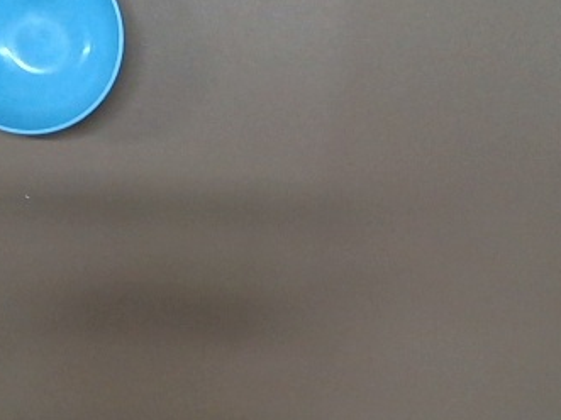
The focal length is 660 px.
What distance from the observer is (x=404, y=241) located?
1.850 feet

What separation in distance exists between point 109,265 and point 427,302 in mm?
272

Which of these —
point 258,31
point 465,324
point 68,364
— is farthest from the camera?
point 465,324

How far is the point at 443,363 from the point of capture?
0.595 m

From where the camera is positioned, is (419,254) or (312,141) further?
(419,254)

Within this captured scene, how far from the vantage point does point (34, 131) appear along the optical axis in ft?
1.513

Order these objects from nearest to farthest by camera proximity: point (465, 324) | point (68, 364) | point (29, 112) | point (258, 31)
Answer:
point (29, 112)
point (258, 31)
point (68, 364)
point (465, 324)

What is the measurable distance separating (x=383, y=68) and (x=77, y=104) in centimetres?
23.9

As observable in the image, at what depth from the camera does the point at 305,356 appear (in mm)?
573

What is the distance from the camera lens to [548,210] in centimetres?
57.7

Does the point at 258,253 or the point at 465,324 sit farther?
the point at 465,324

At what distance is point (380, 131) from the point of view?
0.540 m

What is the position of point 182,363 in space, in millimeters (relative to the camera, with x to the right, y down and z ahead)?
(-85, 132, 558)

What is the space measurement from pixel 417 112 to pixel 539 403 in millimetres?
291

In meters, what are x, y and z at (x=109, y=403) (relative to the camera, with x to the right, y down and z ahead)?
(-0.149, 0.169, 0.556)

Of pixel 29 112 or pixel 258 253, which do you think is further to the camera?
pixel 258 253

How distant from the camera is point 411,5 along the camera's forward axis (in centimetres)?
52.2

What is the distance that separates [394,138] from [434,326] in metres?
0.169

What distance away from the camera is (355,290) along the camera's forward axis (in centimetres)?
56.7

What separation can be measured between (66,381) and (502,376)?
0.383 m

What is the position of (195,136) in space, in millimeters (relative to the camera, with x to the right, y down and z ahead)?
(-68, -58, 518)

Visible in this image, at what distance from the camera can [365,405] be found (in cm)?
59.2

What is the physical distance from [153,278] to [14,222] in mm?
122
